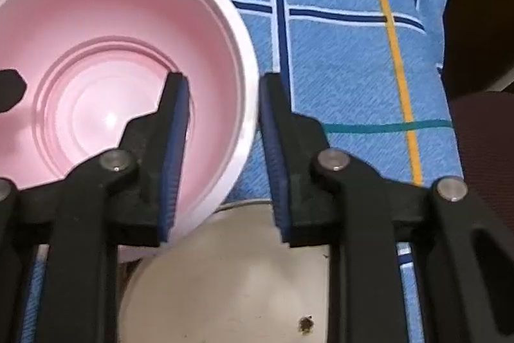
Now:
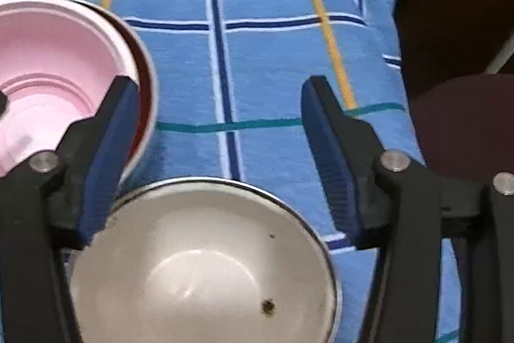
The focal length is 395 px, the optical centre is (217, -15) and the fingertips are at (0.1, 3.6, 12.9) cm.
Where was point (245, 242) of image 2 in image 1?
[295, 258]
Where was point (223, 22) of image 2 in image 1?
[287, 7]
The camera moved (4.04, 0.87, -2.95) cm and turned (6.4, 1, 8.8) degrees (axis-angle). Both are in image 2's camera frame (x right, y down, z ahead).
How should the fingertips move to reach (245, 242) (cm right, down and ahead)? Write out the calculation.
In image 1: (295, 258)
Lens distortion: too large to triangulate
Depth ≈ 16.4 cm
Right of the camera ≈ 1.4 cm
Down from the camera ≈ 12.7 cm
Offset = (right, down, depth) − fingertips = (1.4, 12.7, 16.4) − (0.1, 3.6, 12.9) = (1.3, 9.1, 3.5) cm
Between the fingers? no
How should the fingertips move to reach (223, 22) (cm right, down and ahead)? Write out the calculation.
In image 1: (287, 7)
Lens distortion: small
Corrected for the turn = (287, 7) rotated by (-6.4, -1, -8.8) degrees = (287, 41)
Shift in x = 287 − 223 = 64 px
Pixels from centre = 287 − 217 = 70 px
Depth = (focal length × move right − pixels from centre × move ahead) ÷ shift = (395 × 4.04 − 70 × (-2.95)) ÷ 64 = (1595.8 − (-206.5)) ÷ 64 = 1802.3 ÷ 64 = 28.2 cm
Right of the camera = (x − centre x) × depth ÷ focal length = (223 − 217) × 28.2 ÷ 395 = 0.4 cm
Down from the camera = (y − centre y) × depth ÷ focal length = (22 − (-15)) × 28.2 ÷ 395 = 2.6 cm
Offset = (right, down, depth) − fingertips = (0.4, 2.6, 28.2) − (0.1, 3.6, 12.9) = (0.3, -1.0, 15.3) cm
Between the fingers? no
